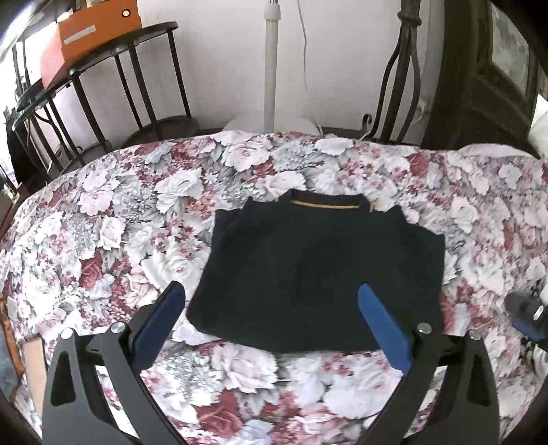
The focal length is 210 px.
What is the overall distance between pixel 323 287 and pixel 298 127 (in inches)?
23.39

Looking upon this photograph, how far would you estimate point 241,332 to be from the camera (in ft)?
0.761

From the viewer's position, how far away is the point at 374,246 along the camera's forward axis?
0.944 ft

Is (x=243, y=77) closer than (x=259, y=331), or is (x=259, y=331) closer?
(x=259, y=331)

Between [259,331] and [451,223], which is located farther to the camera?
[451,223]

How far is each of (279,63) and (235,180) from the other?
1.631 ft

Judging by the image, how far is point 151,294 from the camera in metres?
0.259

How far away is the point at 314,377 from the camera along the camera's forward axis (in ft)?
0.650

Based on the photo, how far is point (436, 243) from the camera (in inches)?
10.58

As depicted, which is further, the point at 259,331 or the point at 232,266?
the point at 232,266

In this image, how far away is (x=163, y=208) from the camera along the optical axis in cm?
33.2

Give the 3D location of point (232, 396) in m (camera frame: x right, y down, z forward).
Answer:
(-0.045, 0.202, 0.184)

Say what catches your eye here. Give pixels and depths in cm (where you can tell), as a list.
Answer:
- orange box (96, 30)
- black metal shelf (140, 80): 36.1 cm
- dark navy knit sweater (318, 274): 27.5 cm
- white fan pole (272, 61): 43.0 cm
- floral bedspread (113, 239): 28.7 cm

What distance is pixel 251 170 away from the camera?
37.0cm

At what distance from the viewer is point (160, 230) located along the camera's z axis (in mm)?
310

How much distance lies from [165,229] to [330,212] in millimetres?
264

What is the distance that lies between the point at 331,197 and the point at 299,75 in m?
0.520

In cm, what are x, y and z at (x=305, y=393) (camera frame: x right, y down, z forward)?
(4.1, 19.8, 18.6)
